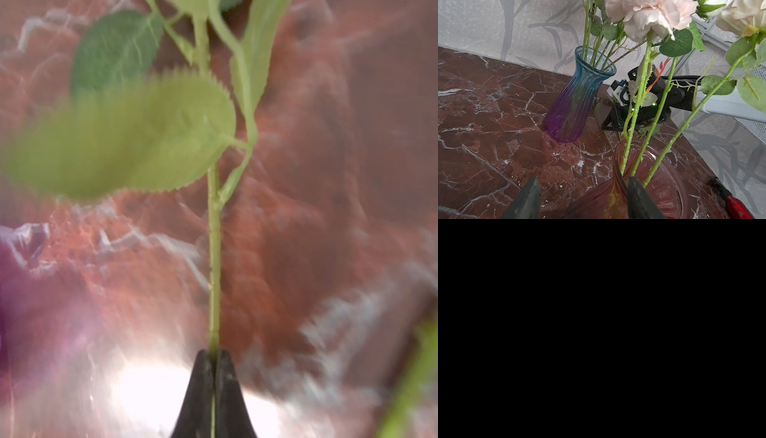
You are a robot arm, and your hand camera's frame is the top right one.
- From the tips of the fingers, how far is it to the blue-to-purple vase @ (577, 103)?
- Measured from the fingertips, the blue-to-purple vase @ (577, 103) is 31.8 centimeters away.
